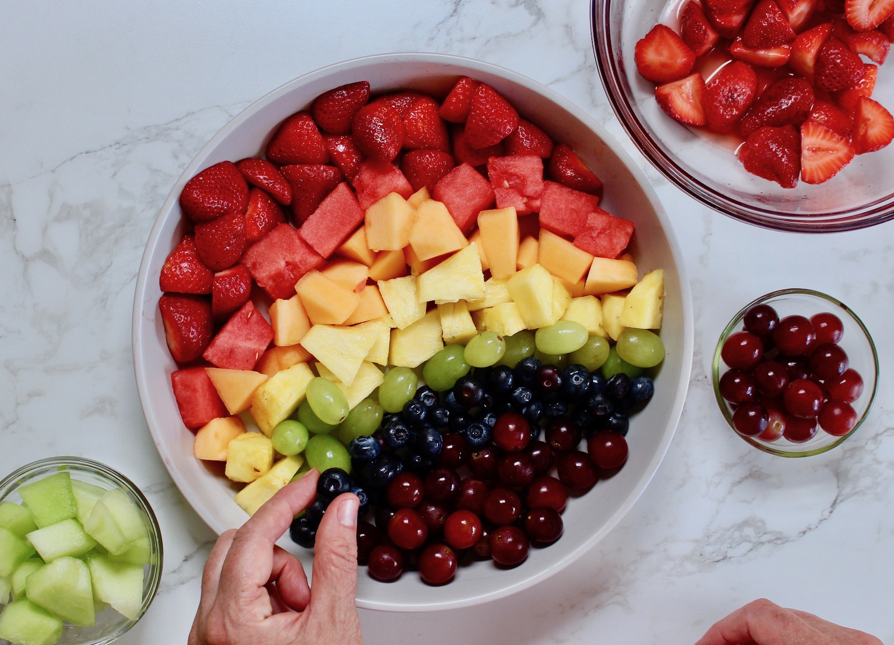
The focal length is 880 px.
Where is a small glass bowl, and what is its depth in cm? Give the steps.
Position in the image: (848, 343)
Edges: (792, 455), (821, 293)
Size in the image = sqrt((821 - 792)**2 + (455 - 293)**2) = 165 px
Real size ~ 9.7 cm
Depth = focal length * real size / size in the image = 880 * 9.7 / 165 = 51.7 cm
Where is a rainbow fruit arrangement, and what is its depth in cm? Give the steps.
Position in the image: (409, 309)
Edges: (180, 195), (624, 442)
Size in the image = sqrt((624 - 180)**2 + (442 - 195)**2) = 508 px
Real size ~ 28.5 cm
Depth = focal length * real size / size in the image = 880 * 28.5 / 508 = 49.4 cm
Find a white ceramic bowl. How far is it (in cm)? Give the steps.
Position in the image: (616, 201)
Edges: (146, 246), (683, 389)
Size in the image = sqrt((683 - 146)**2 + (389 - 246)**2) = 556 px
Real size ~ 30.4 cm
Depth = focal length * real size / size in the image = 880 * 30.4 / 556 = 48.1 cm
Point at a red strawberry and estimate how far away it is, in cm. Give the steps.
Position in the image: (779, 106)
Edges: (739, 129), (812, 87)
Size in the image = sqrt((812 - 739)**2 + (129 - 87)**2) = 84 px
Real size ~ 4.3 cm
Depth = focal length * real size / size in the image = 880 * 4.3 / 84 = 45.0 cm
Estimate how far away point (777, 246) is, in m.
0.528
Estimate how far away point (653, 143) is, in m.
0.458
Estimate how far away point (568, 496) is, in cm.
50.9
